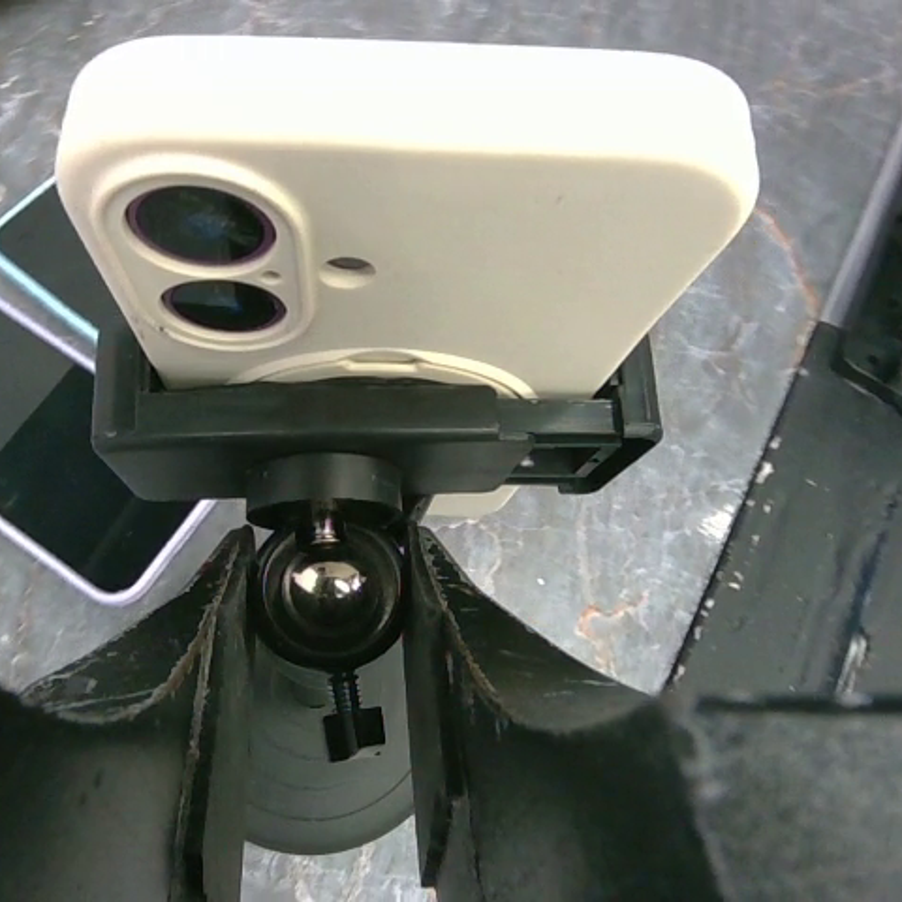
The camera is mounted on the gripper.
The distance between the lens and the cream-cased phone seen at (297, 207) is 7.6 cm.
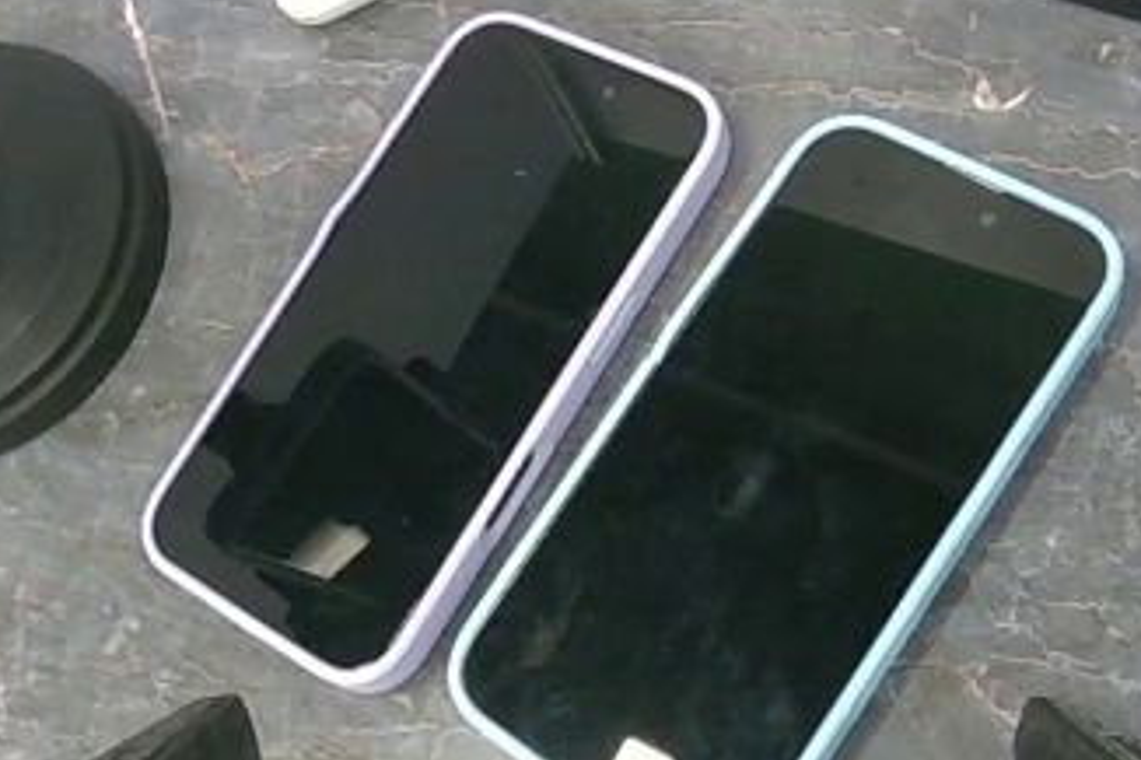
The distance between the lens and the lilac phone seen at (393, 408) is 29.5 cm.
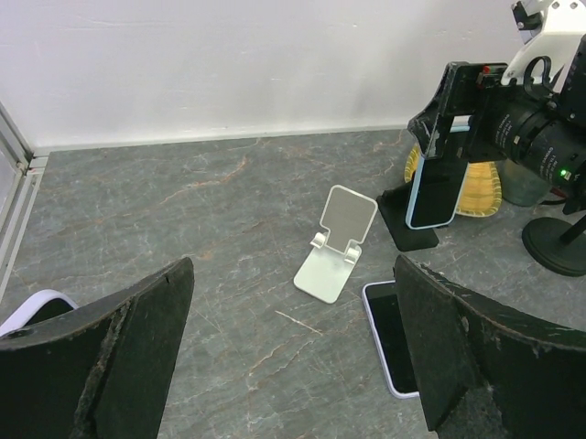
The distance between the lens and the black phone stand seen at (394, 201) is 60.7 cm.
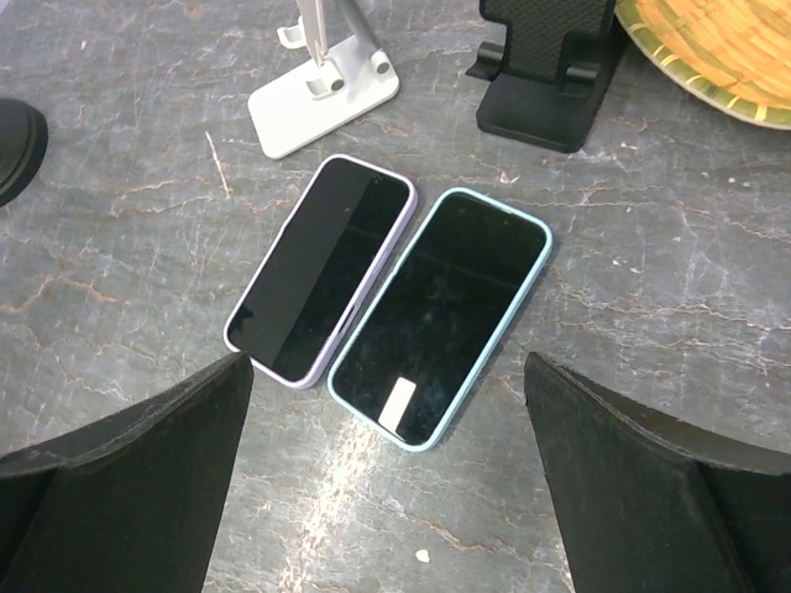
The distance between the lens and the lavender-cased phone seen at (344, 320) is 29.2 cm.
